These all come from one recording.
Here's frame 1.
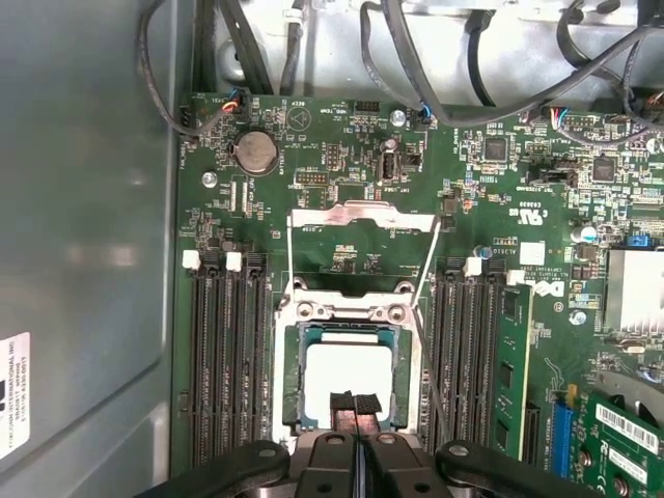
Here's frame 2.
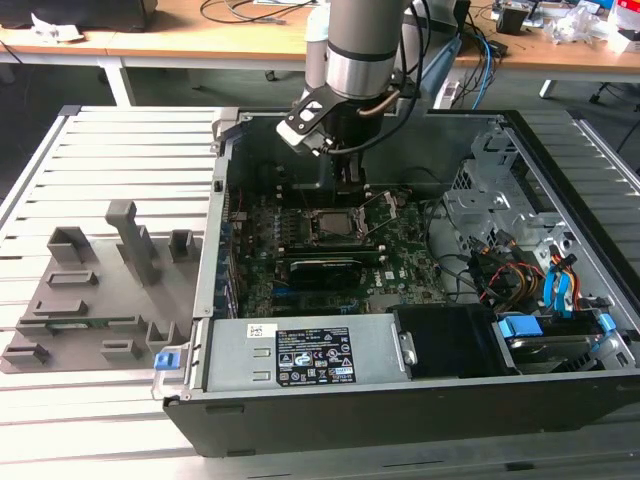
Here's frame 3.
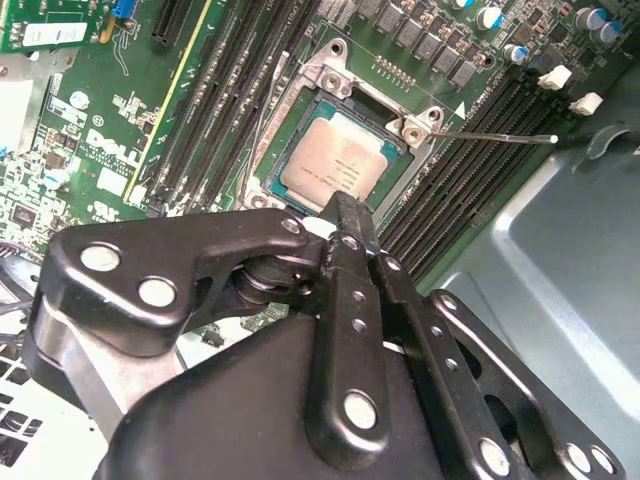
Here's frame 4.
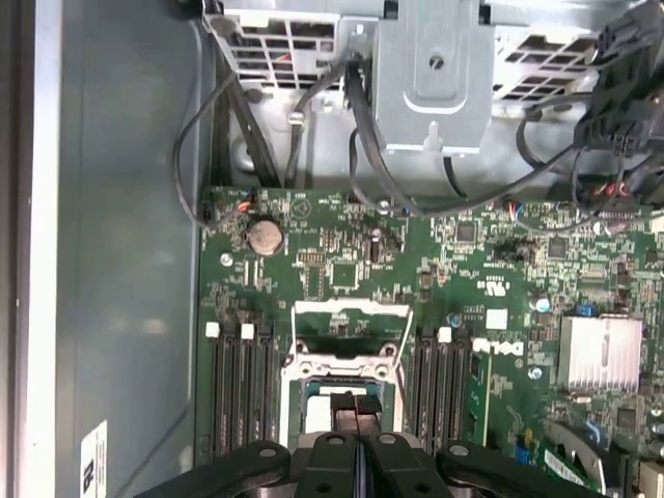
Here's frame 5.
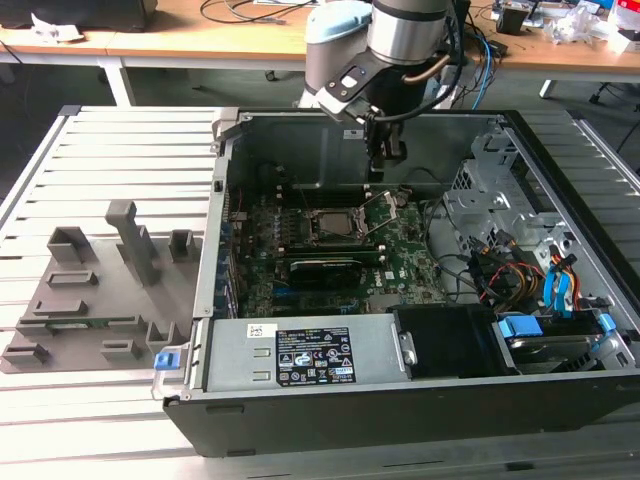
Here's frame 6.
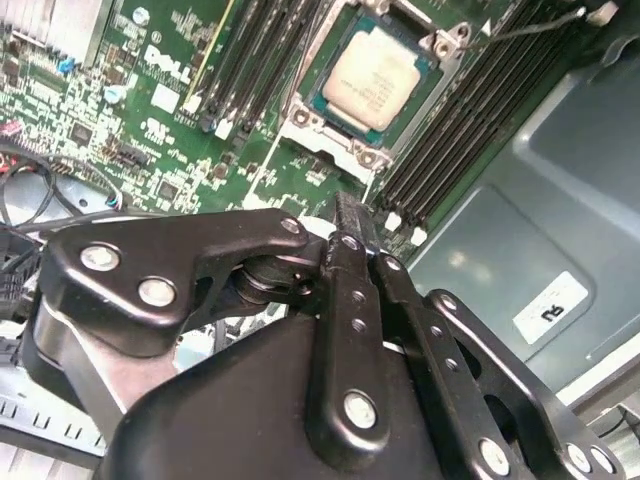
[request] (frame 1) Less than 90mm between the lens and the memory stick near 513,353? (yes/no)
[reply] No.
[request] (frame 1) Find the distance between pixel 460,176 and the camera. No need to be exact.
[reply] Around 215mm.
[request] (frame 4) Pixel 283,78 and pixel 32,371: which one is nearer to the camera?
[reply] Closer: pixel 32,371
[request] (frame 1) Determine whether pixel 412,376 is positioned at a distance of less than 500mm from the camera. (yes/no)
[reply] Yes.
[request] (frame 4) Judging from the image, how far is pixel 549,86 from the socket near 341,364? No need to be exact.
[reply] That's roughly 203mm.
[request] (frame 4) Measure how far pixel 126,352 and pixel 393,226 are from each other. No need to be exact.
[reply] Close to 162mm.
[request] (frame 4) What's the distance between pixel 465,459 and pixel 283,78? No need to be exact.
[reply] approx 215mm
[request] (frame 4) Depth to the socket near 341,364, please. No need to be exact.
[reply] Maybe 249mm.
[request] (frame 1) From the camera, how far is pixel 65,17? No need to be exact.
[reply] The camera is 119mm from pixel 65,17.
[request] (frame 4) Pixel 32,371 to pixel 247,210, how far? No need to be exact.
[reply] roughly 161mm
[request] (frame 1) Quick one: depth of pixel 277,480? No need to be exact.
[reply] Around 99mm.
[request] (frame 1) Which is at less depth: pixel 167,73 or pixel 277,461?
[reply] The nearer one is pixel 277,461.
